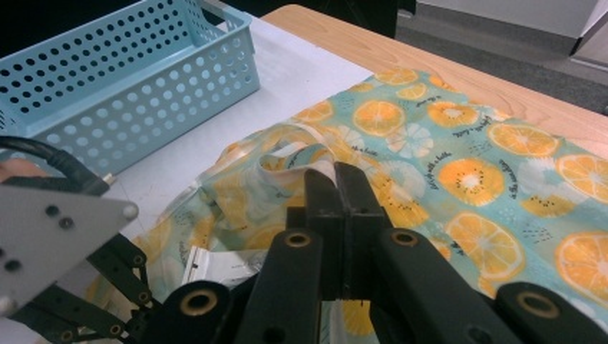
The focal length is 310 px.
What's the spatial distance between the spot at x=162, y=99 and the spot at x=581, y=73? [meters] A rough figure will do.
Looks like 1.56 m.
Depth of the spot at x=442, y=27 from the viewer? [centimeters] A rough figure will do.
Close to 159 cm.
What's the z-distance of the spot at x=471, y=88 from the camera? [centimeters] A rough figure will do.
Looks like 35 cm.
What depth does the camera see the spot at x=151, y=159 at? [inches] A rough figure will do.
About 13 in from the camera.
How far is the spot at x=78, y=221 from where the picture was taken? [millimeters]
I'd say 134 mm.
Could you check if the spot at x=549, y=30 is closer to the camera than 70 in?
yep
